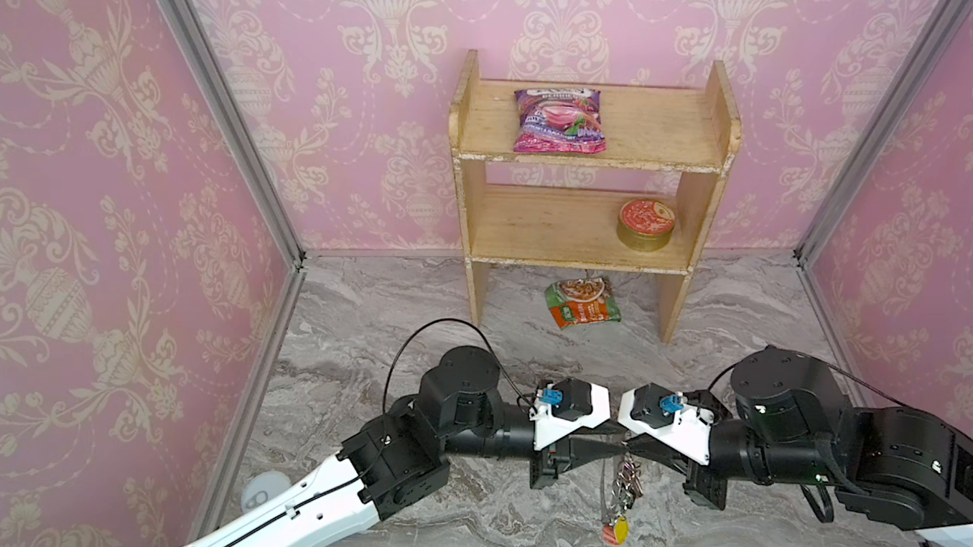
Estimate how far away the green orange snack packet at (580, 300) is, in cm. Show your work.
Edges: (547, 303), (612, 297)
True size ≈ 13.7 cm
Size in pixels = √((612 - 547)² + (303 - 297)²) = 65 px
Focal length ≈ 530 px
Depth = focal length · true size / size in pixels = 530 · 13.7 / 65 = 111.7 cm
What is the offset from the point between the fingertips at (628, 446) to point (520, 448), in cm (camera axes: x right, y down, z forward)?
-11.9, -1.2, -5.3
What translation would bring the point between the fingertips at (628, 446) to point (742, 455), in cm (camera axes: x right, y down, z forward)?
7.8, -2.2, -11.5
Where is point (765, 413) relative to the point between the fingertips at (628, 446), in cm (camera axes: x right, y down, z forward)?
7.4, -7.1, -17.0
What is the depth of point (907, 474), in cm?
37.9
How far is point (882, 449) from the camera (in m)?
0.403
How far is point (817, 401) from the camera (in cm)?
39.5
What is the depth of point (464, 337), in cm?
108.4
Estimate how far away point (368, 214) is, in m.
1.200
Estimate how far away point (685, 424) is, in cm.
47.4
